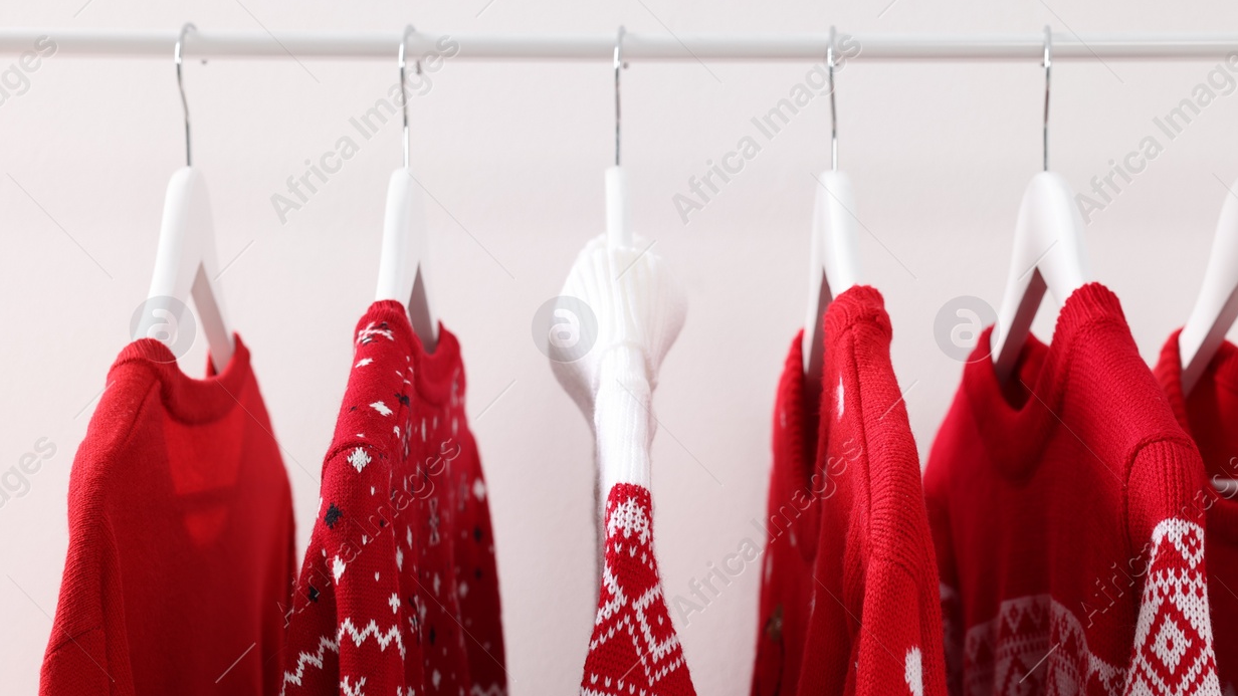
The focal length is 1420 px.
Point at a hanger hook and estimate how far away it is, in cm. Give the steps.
Pixel: (1047, 106)
Edge pixels: (1045, 171), (1047, 26)
Apparent size = sqrt((1047 - 1045)^2 + (171 - 26)^2) = 145 px
Real size ≈ 7.5 cm
Depth = focal length * real size / apparent size = 1420 * 7.5 / 145 = 73.4 cm
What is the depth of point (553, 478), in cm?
95.9
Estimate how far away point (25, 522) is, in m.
0.950
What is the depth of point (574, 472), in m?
0.961
